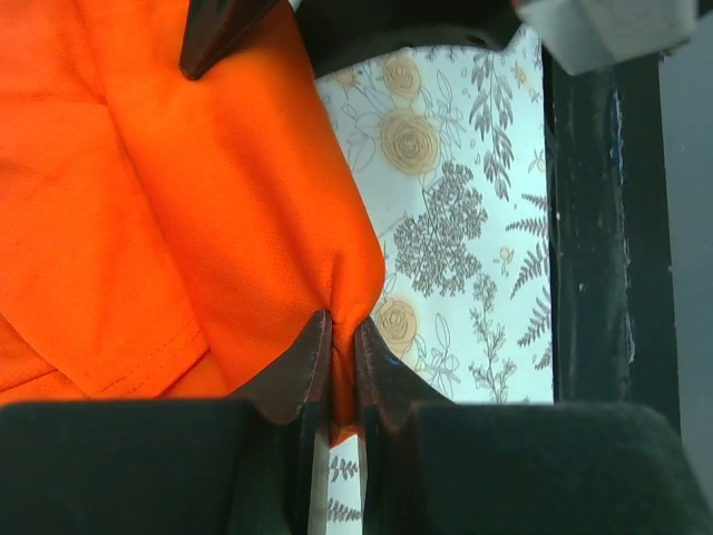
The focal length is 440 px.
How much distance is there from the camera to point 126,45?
0.546 feet

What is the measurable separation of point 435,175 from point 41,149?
194 mm

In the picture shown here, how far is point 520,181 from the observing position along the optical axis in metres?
0.29

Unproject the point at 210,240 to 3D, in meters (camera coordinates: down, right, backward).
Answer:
(-0.011, -0.047, -0.150)

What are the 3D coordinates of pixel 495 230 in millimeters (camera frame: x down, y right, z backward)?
(-26, 92, -272)

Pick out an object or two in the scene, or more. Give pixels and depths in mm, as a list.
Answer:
- t-shirt (167, 201): 158 mm

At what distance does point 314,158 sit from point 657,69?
1.240 feet

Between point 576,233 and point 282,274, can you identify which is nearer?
point 282,274

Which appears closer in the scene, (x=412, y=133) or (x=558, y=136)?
(x=412, y=133)

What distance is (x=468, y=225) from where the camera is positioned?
0.866 feet

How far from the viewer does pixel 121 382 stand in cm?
17.0

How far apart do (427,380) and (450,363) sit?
0.02m

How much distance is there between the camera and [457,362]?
0.25 metres

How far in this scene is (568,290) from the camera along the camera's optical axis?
0.29m

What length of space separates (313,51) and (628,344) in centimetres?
28.7

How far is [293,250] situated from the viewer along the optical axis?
139 millimetres

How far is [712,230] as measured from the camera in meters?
0.37

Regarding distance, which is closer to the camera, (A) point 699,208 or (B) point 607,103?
(B) point 607,103
